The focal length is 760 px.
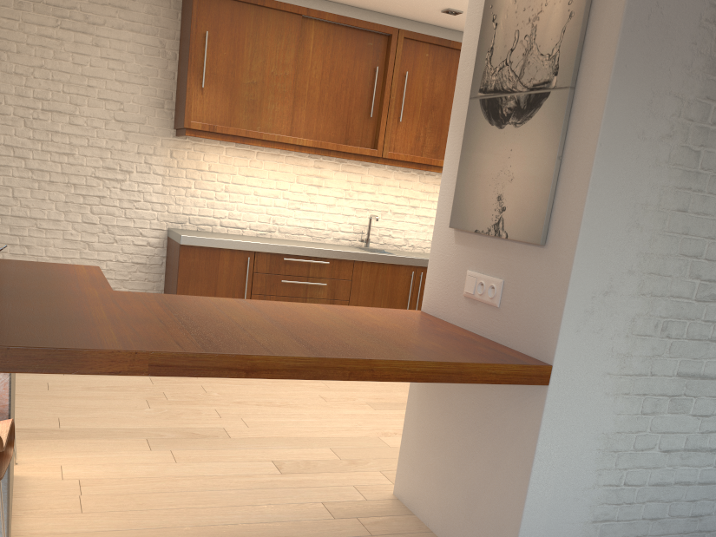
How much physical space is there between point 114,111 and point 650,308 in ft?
15.6

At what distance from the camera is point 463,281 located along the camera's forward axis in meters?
3.20

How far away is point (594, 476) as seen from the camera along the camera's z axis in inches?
109

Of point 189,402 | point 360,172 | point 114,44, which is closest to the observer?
point 189,402

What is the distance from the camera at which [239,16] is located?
6044 mm

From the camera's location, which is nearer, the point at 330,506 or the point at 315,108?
the point at 330,506

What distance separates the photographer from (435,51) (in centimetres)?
671

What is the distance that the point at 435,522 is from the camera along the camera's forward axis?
3219 millimetres

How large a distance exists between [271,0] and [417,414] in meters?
3.86

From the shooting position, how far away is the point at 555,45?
2761mm

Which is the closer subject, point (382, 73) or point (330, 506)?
point (330, 506)

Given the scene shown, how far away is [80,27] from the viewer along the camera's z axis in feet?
19.7

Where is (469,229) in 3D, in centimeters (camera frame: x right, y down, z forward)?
(45, -15, 316)

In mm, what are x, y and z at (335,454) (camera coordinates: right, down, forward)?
(-124, 1020, 4080)

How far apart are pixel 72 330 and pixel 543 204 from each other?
1.63 metres

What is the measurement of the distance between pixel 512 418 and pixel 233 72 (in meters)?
4.17

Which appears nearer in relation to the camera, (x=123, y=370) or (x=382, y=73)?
(x=123, y=370)

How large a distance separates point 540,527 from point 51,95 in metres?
5.00

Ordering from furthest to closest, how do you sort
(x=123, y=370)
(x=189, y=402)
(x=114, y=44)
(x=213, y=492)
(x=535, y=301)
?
(x=114, y=44) → (x=189, y=402) → (x=213, y=492) → (x=535, y=301) → (x=123, y=370)

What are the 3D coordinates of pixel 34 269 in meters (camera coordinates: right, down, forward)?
(-1.39, 0.00, 3.25)

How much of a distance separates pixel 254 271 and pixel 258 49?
169 centimetres

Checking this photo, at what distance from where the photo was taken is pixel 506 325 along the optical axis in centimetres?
289

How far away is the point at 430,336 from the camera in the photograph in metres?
2.88
